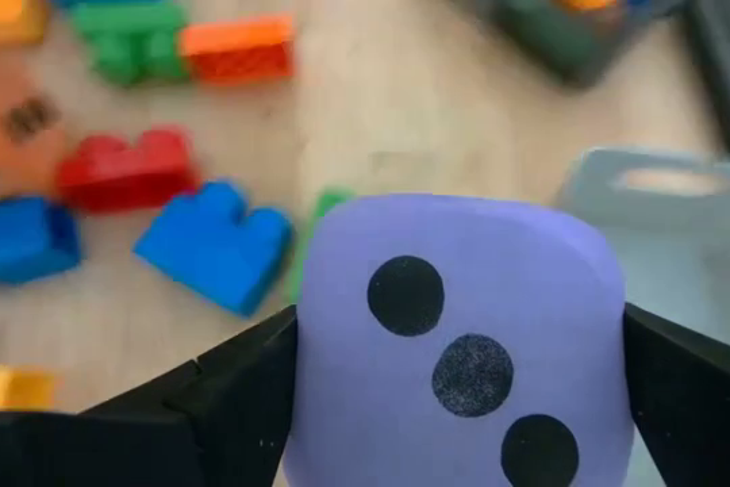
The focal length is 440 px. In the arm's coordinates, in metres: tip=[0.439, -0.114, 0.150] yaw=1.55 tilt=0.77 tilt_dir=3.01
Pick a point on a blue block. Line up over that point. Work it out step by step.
Blue block: pixel (216, 249)
Where the gripper would land: (455, 319)
Error right in the image ≈ -0.097 m
Error up in the image ≈ 0.057 m
Image right, in the arm's axes = (cos(yaw), sin(yaw)) = (cos(1.55), sin(1.55)) = (0.021, 1.000)
Image up, in the arm's axes = (-sin(yaw), cos(yaw)) = (-1.000, 0.021)
Move = error right × image right + error up × image up = -0.097 × (0.021, 1.000) + 0.057 × (-1.000, 0.021) = (-0.059, -0.096) m
New position = tip + move = (0.439, -0.114) + (-0.059, -0.096) = (0.380, -0.210) m
Length of the move = √((-0.059)² + (-0.096)²) = 0.113 m
Already lined up (within 0.02 m)? 0.113 ≥ 0.02, so no
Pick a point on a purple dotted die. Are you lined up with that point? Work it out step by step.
Purple dotted die: pixel (463, 386)
Where the gripper would land: (455, 319)
Error right in the image ≈ 0.000 m
Error up in the image ≈ -0.017 m
Image right, in the arm's axes = (cos(yaw), sin(yaw)) = (cos(1.55), sin(1.55)) = (0.021, 1.000)
Image up, in the arm's axes = (-sin(yaw), cos(yaw)) = (-1.000, 0.021)
Move = error right × image right + error up × image up = 0.000 × (0.021, 1.000) + (-0.017) × (-1.000, 0.021) = (0.017, 0.000) m
New position = tip + move = (0.439, -0.114) + (0.017, 0.000) = (0.456, -0.114) m
Length of the move = √(0.017² + 0.000²) = 0.017 m
Lined up (within 0.02 m)? 0.017 < 0.02, so yes
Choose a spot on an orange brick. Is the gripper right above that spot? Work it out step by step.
Orange brick: pixel (238, 53)
Where the gripper would land: (455, 319)
Error right in the image ≈ -0.107 m
Error up in the image ≈ 0.186 m
Image right, in the arm's axes = (cos(yaw), sin(yaw)) = (cos(1.55), sin(1.55)) = (0.021, 1.000)
Image up, in the arm's axes = (-sin(yaw), cos(yaw)) = (-1.000, 0.021)
Move = error right × image right + error up × image up = -0.107 × (0.021, 1.000) + 0.186 × (-1.000, 0.021) = (-0.188, -0.103) m
New position = tip + move = (0.439, -0.114) + (-0.188, -0.103) = (0.251, -0.217) m
Length of the move = √((-0.188)² + (-0.103)²) = 0.214 m
Lined up (within 0.02 m)? 0.214 ≥ 0.02, so no
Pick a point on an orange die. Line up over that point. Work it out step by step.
Orange die: pixel (22, 141)
Where the gripper would land: (455, 319)
Error right in the image ≈ -0.191 m
Error up in the image ≈ 0.102 m
Image right, in the arm's axes = (cos(yaw), sin(yaw)) = (cos(1.55), sin(1.55)) = (0.021, 1.000)
Image up, in the arm's axes = (-sin(yaw), cos(yaw)) = (-1.000, 0.021)
Move = error right × image right + error up × image up = -0.191 × (0.021, 1.000) + 0.102 × (-1.000, 0.021) = (-0.106, -0.189) m
New position = tip + move = (0.439, -0.114) + (-0.106, -0.189) = (0.333, -0.303) m
Length of the move = √((-0.106)² + (-0.189)²) = 0.217 m
Already lined up (within 0.02 m)? 0.217 ≥ 0.02, so no
